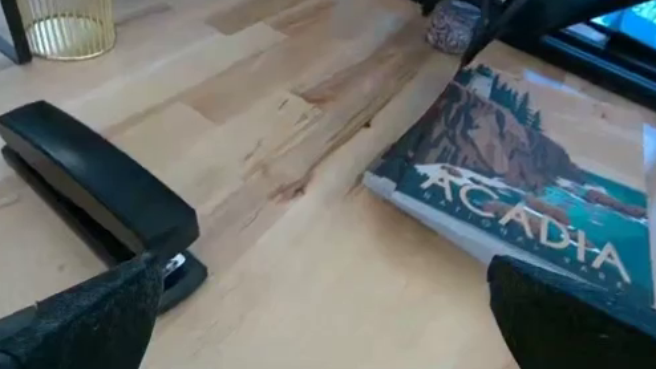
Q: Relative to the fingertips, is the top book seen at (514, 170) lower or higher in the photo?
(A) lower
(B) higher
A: (B)
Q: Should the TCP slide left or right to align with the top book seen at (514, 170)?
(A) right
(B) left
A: (A)
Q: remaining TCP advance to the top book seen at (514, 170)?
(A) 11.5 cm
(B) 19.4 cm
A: (B)
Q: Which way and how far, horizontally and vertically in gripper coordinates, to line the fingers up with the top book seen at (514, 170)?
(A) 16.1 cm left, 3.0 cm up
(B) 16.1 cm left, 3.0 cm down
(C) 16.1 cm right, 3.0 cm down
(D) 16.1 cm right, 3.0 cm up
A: (C)
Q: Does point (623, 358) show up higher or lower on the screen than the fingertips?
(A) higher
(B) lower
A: (B)
